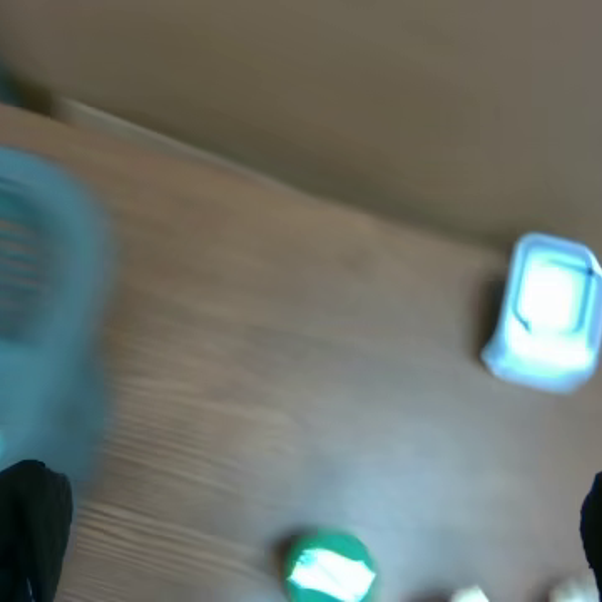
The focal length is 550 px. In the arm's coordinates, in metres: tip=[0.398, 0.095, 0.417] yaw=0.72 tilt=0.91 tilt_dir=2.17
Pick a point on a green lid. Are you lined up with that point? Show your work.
Green lid: at (330, 569)
Where the gripper would land if lowered straight down: (241, 545)
Offset right in the picture ~ 0.063 m
Offset up in the picture ~ -0.017 m
Picture right, in the arm's axes = (cos(yaw), sin(yaw)) = (cos(0.72), sin(0.72)) = (0.752, 0.659)
Picture up, in the arm's axes = (-sin(yaw), cos(yaw)) = (-0.659, 0.752)
Move = offset right * picture right + offset up * picture up = 0.063 * (0.752, 0.659) + (-0.017) * (-0.659, 0.752) = (0.059, 0.029) m
Goal = tip + move = (0.398, 0.095) + (0.059, 0.029) = (0.457, 0.124) m
Length of the move = sqrt(0.059**2 + 0.029**2) = 0.066 m
Lined up (within 0.02 m)? 0.066 >= 0.02, so no
